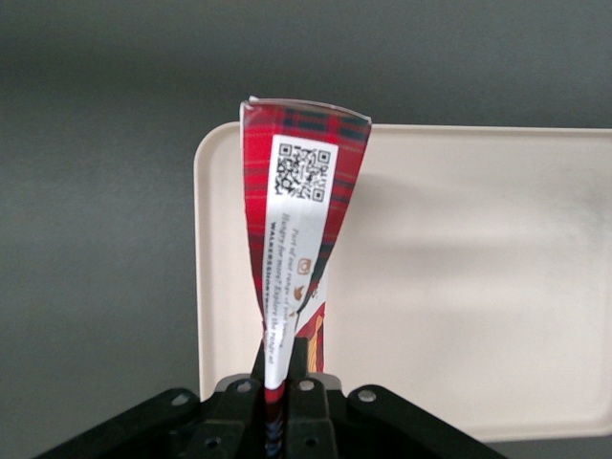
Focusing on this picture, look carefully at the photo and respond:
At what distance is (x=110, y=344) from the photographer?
294 millimetres

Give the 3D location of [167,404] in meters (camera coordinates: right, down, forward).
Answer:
(-0.040, 0.048, 0.105)

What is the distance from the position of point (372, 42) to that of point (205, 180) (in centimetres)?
17.0

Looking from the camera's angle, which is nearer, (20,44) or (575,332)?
(20,44)

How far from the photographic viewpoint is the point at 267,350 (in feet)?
0.375

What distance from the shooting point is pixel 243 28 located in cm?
28.2

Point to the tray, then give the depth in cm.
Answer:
(477, 287), 31.4 cm

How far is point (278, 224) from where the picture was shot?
0.366ft

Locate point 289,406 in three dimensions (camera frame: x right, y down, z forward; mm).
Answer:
(-5, 48, 104)

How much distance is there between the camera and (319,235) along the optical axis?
0.114m

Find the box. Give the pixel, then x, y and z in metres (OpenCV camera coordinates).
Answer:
(301, 211), at (-0.002, -0.007, 0.112)

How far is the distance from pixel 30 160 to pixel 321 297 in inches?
10.00

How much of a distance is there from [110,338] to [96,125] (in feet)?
0.546

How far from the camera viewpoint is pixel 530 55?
0.992 ft

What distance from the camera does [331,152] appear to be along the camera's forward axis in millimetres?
112

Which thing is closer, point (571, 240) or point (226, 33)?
point (226, 33)

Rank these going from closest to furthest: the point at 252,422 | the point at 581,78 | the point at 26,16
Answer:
the point at 252,422
the point at 26,16
the point at 581,78

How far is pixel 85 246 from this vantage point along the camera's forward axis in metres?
0.286

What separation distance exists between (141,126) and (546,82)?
1.079ft
